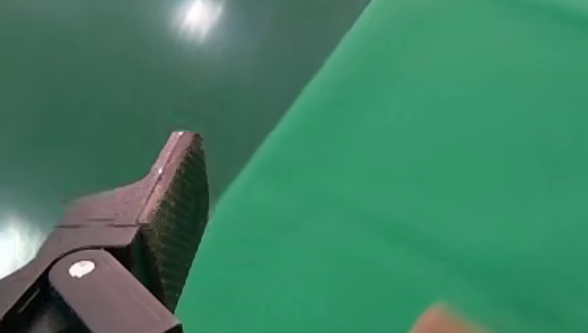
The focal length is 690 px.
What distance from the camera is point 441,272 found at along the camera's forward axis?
1.627 ft

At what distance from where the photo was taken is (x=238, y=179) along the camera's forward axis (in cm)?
57.7

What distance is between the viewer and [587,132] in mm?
505

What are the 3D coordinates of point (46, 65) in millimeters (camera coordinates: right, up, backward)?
(-237, 100, -691)

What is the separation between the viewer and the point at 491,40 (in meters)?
0.563

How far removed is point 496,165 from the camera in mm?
516

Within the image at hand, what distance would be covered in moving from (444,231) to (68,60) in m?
0.403

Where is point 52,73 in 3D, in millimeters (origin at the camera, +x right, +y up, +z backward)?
(-229, 91, -685)

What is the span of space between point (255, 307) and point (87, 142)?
229 millimetres

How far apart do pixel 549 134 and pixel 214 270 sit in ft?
0.923

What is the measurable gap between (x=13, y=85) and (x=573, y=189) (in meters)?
0.525

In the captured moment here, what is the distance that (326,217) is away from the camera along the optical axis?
0.541 m

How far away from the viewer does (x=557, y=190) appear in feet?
1.621

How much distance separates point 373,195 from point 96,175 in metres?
0.246

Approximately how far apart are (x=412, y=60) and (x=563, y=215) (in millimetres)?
184

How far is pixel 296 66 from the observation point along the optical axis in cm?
60.8

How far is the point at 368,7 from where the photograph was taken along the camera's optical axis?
612 mm

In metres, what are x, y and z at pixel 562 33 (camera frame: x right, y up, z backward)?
(0.225, 0.111, -0.545)
